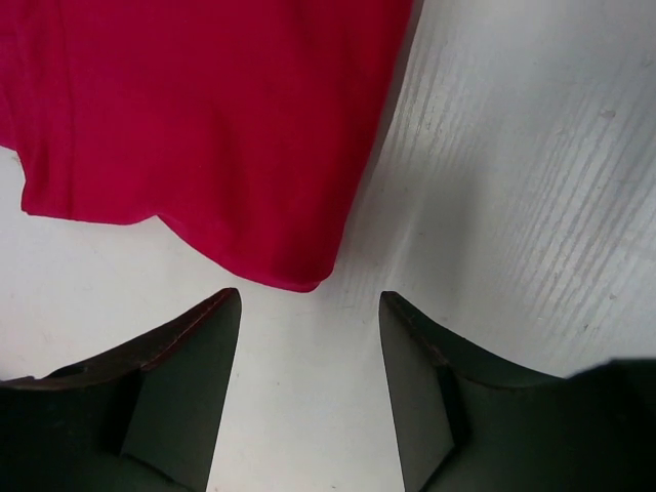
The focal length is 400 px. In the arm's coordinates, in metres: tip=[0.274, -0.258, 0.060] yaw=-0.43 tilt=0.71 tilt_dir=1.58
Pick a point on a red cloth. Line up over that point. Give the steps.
Red cloth: pixel (221, 118)
Where the gripper would land: (332, 277)
Error right in the image ≈ -0.049 m
Error up in the image ≈ 0.067 m
Image right, in the arm's axes = (cos(yaw), sin(yaw)) = (cos(-0.43), sin(-0.43)) = (0.909, -0.417)
Image up, in the arm's axes = (-sin(yaw), cos(yaw)) = (0.417, 0.909)
Move = error right * image right + error up * image up = -0.049 * (0.909, -0.417) + 0.067 * (0.417, 0.909) = (-0.017, 0.081) m
New position = tip + move = (0.274, -0.258) + (-0.017, 0.081) = (0.257, -0.177) m
Length of the move = sqrt((-0.017)^2 + 0.081^2) = 0.083 m
Lined up to begin with (within 0.02 m)? 0.083 >= 0.02, so no
